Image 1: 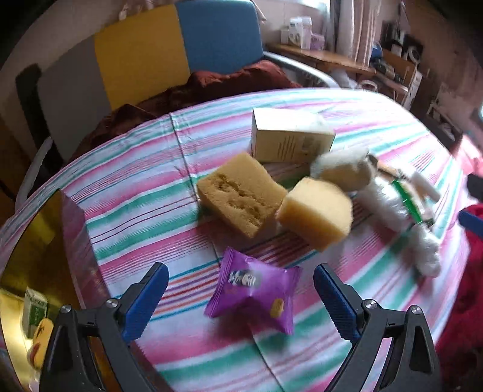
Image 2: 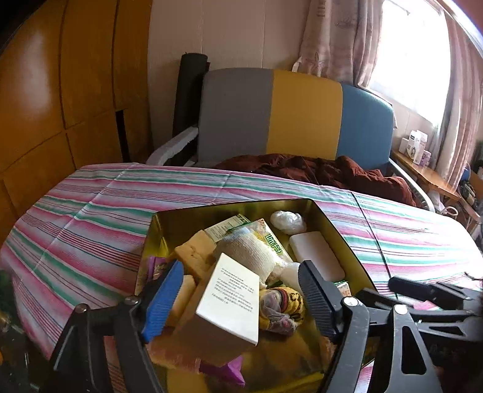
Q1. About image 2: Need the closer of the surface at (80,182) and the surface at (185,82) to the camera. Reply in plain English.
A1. The surface at (80,182) is closest.

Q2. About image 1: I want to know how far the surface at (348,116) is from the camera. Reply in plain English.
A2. Maybe 11.9 inches.

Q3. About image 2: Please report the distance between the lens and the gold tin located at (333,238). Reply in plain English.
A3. It's about 10.4 inches away.

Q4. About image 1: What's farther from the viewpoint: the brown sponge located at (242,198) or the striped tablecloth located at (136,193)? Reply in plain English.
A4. The striped tablecloth.

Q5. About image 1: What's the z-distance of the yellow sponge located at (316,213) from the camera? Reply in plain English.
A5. Approximately 5.0 inches.

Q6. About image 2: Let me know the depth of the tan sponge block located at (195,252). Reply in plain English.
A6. It's roughly 8.7 inches from the lens.

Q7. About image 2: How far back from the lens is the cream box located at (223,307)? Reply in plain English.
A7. About 4.7 inches.

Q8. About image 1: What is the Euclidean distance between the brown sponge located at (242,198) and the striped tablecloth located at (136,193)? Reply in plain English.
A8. Around 5.4 inches.

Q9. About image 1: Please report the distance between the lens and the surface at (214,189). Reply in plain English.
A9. The depth is 6.3 inches.

